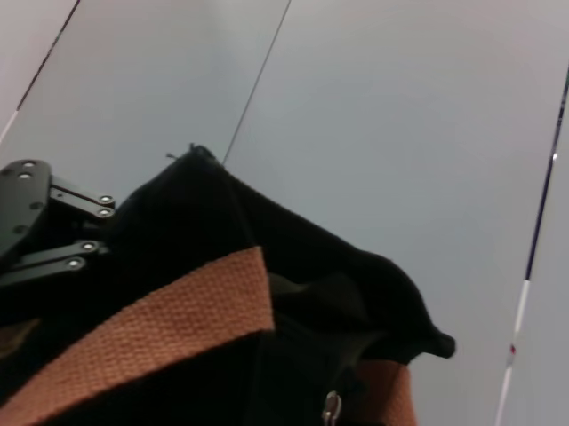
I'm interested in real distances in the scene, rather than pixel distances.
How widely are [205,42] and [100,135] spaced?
7.63 inches

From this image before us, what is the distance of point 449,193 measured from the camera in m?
0.561

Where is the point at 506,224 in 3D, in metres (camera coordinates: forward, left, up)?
(0.533, -0.212, -0.010)

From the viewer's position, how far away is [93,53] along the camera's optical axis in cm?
80.7

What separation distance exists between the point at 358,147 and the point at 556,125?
20.3 cm

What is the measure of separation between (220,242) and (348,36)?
1.864 feet

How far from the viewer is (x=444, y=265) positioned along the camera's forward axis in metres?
0.534

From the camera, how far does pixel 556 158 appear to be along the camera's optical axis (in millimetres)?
539

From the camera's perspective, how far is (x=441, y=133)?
0.589 m

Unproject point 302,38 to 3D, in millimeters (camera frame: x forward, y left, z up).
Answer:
(697, -15, 227)

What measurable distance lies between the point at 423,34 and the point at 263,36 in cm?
20.9

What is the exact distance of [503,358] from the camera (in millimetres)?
491

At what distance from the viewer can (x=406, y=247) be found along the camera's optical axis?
55.1 cm

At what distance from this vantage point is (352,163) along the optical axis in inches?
23.91

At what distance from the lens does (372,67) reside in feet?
2.127

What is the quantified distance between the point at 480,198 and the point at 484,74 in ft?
0.485

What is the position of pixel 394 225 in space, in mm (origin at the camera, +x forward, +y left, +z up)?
(564, -108, -12)

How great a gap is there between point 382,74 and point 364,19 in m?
0.090

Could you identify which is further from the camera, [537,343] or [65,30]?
[65,30]

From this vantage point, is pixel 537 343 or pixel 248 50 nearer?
pixel 537 343
